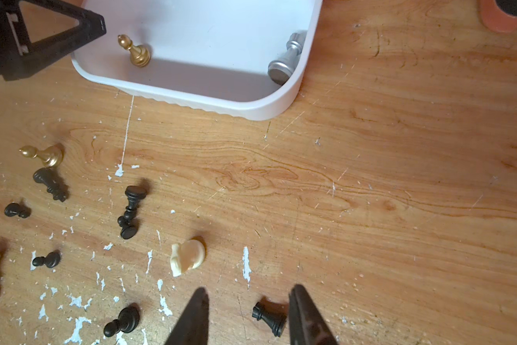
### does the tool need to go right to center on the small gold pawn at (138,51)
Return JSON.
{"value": false}

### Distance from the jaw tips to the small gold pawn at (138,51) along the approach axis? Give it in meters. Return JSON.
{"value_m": 0.268}

